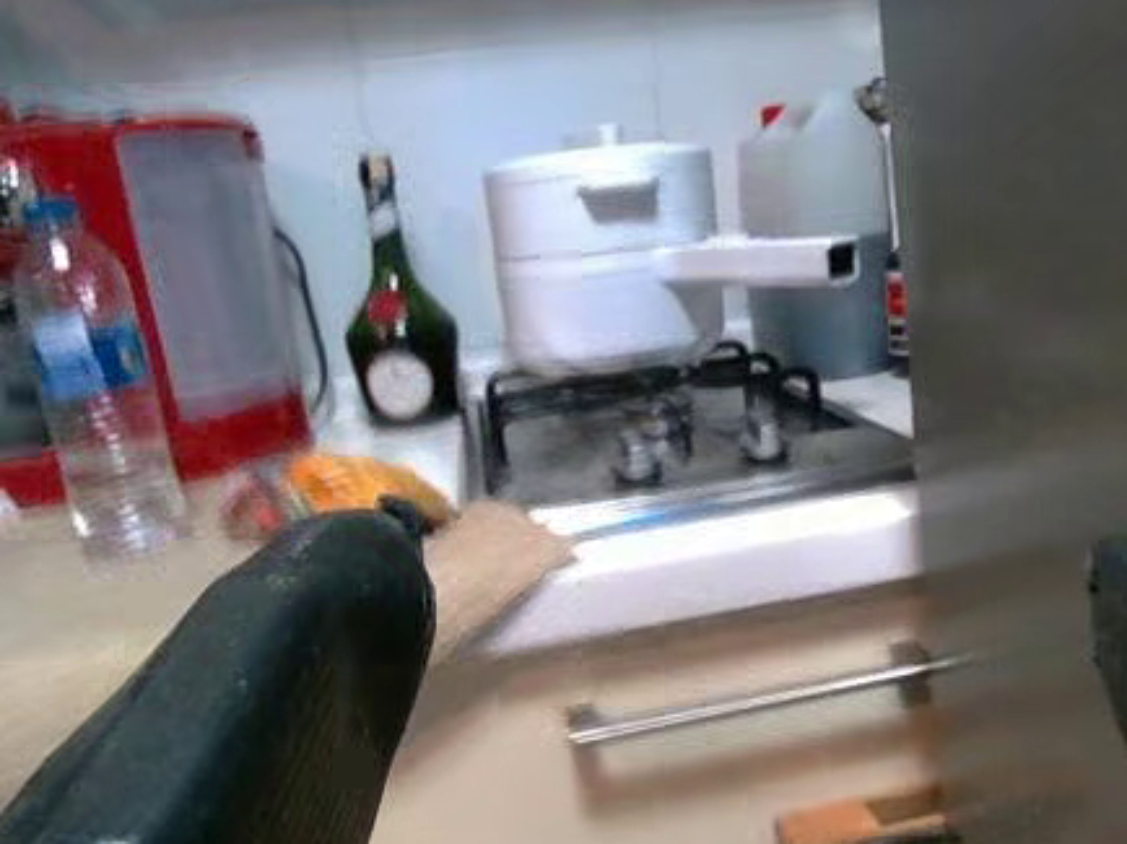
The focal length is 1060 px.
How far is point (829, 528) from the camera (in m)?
0.556
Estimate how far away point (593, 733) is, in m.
0.550
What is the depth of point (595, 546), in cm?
55.8
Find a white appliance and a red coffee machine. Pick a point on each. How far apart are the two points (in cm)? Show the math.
White appliance: at (616, 263), depth: about 81.8 cm
Red coffee machine: at (188, 177), depth: about 80.0 cm
Difference in the image plane: about 33.3 cm
Depth difference = 81.8 - 80.0 = 1.8 cm
Total distance = sqrt(difference in the image plane^2 + depth difference^2) = sqrt(33.3^2 + 1.8^2) = 33.3 cm
